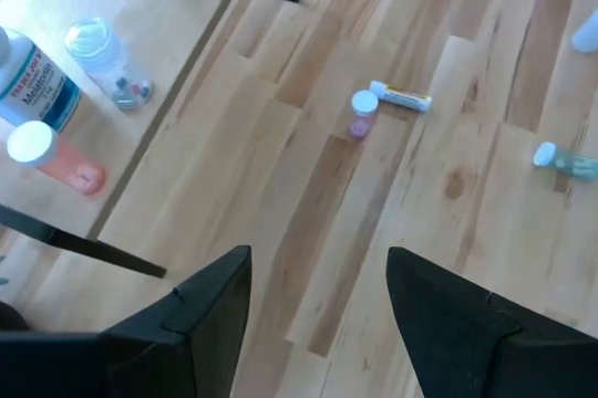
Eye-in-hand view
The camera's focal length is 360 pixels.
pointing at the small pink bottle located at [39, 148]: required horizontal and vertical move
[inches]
left: 6.0 inches; up: 0.6 inches
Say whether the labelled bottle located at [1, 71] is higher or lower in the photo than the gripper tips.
higher
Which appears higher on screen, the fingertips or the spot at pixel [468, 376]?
the fingertips
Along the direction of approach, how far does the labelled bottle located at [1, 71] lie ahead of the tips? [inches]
5.2 inches
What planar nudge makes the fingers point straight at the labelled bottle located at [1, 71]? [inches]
left: 7.4 inches; up: 2.2 inches
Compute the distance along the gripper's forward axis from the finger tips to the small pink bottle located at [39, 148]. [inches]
3.9 inches
